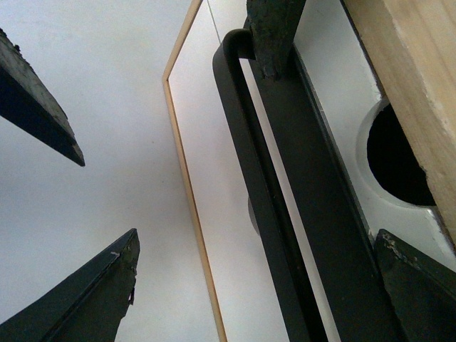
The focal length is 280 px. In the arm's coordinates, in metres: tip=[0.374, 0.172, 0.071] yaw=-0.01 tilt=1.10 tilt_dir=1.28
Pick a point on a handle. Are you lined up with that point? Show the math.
Handle: pixel (249, 179)
Going straight down, the gripper lands at: (143, 286)
Offset right in the picture ≈ 0.000 m
Offset up in the picture ≈ 0.023 m
Picture right, in the arm's axes = (cos(yaw), sin(yaw)) = (cos(-0.01), sin(-0.01)) = (1.000, -0.010)
Picture up, in the arm's axes = (-sin(yaw), cos(yaw)) = (0.010, 1.000)
Move = offset right × picture right + offset up × picture up = 0.000 × (1.000, -0.010) + 0.023 × (0.010, 1.000) = (0.000, 0.023) m
New position = tip + move = (0.374, 0.172) + (0.000, 0.023) = (0.374, 0.195) m
Distance to move = √(0.000² + 0.023²) = 0.023 m
Lined up (within 0.02 m)? 0.023 ≥ 0.02, so no
